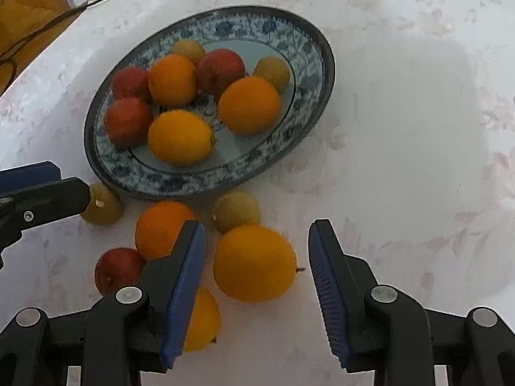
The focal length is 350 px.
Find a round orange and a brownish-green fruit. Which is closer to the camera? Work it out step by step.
Round orange: pixel (172, 74), depth ~ 21.1 cm
Brownish-green fruit: pixel (237, 208), depth ~ 15.9 cm
Depths: 15.9 < 21.1
Closer: brownish-green fruit
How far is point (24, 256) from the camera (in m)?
0.195
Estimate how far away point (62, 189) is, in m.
0.152
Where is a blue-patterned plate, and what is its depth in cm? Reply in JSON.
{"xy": [250, 31], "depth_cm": 26.2}
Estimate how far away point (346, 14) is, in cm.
26.4
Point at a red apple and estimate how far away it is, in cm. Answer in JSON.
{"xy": [119, 266], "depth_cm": 14.5}
